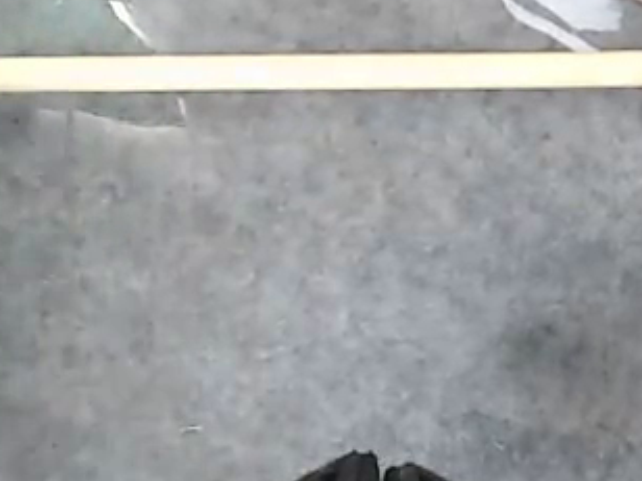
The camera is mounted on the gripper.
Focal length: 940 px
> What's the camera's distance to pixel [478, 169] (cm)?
It's roughly 16 cm from the lens.
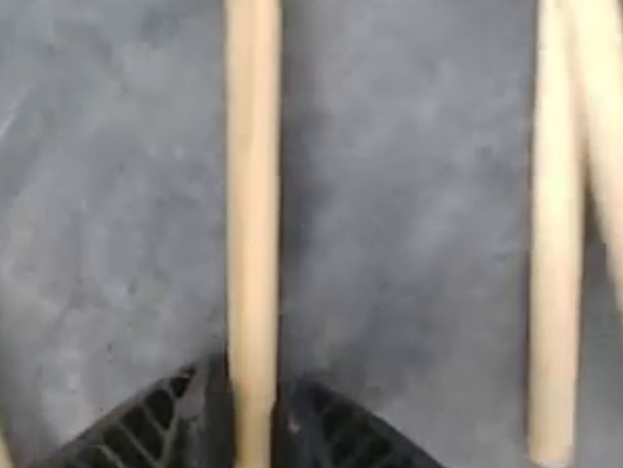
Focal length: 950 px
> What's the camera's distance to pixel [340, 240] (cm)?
It's roughly 12 cm from the lens.
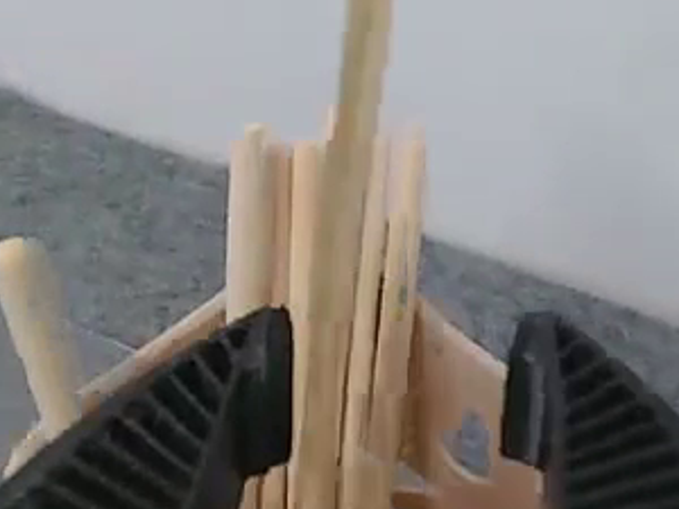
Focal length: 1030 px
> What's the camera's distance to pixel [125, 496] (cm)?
It's roughly 9 cm from the lens.
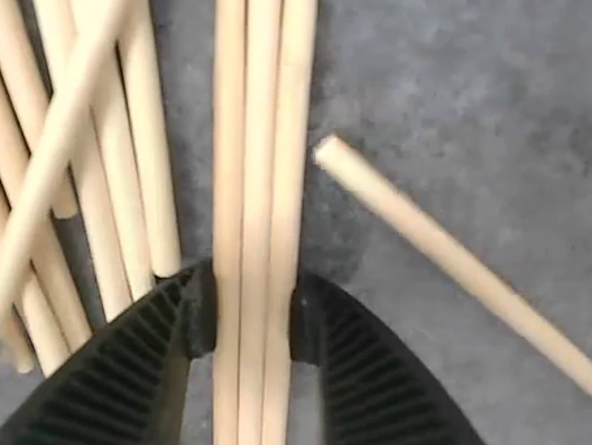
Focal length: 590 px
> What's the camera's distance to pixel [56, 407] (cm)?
It's roughly 9 cm from the lens.
